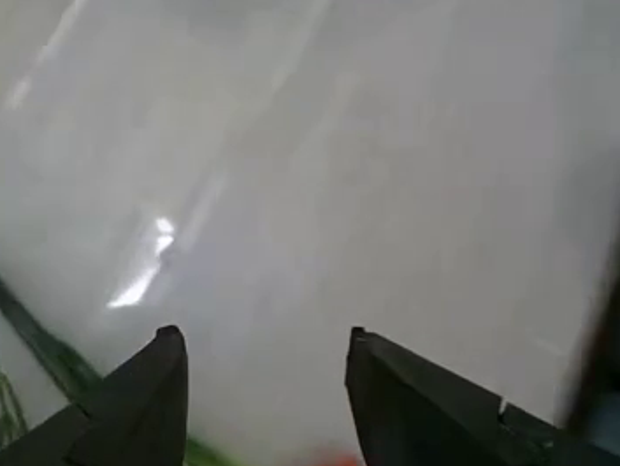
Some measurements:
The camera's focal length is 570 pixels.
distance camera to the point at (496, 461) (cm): 6.3
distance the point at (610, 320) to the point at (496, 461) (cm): 27.2
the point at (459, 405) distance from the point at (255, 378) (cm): 15.8
